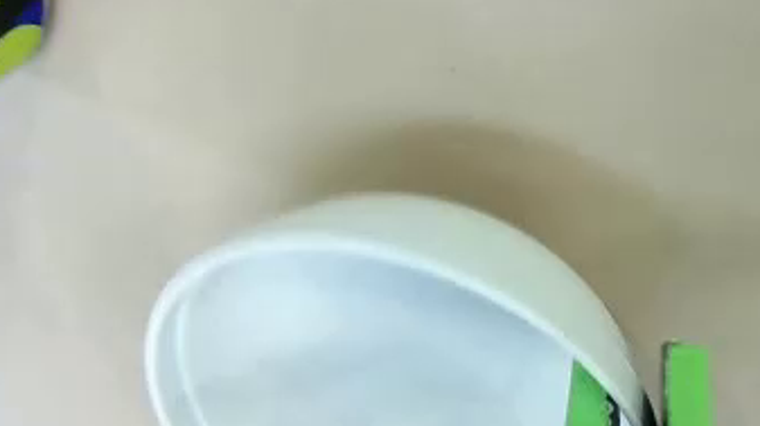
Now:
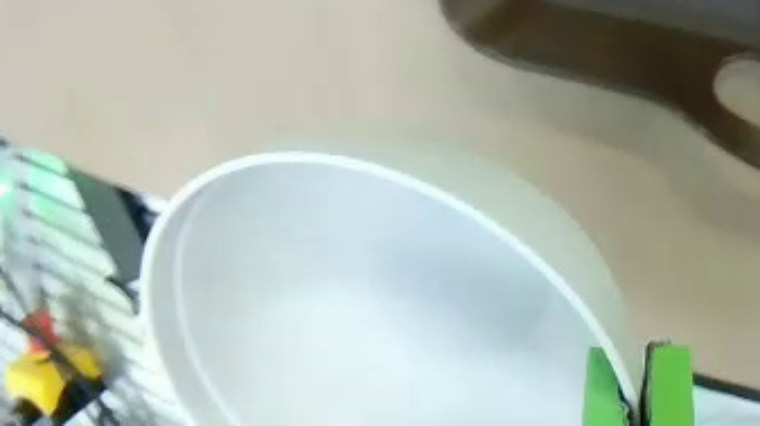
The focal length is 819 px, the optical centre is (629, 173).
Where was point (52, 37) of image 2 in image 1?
[83, 408]
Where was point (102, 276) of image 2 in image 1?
out of view
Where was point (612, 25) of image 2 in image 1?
out of view
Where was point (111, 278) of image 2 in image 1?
out of view
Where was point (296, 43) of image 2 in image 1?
out of view
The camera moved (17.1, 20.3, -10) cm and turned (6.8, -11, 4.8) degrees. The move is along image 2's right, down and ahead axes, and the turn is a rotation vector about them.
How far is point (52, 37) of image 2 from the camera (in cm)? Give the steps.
Match in image 1: (83, 408)
Lens distortion: too large to triangulate
Depth ≈ 36.1 cm
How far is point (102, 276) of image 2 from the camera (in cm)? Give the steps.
Match in image 1: out of view, so can't triangulate
Depth ≈ 63.5 cm
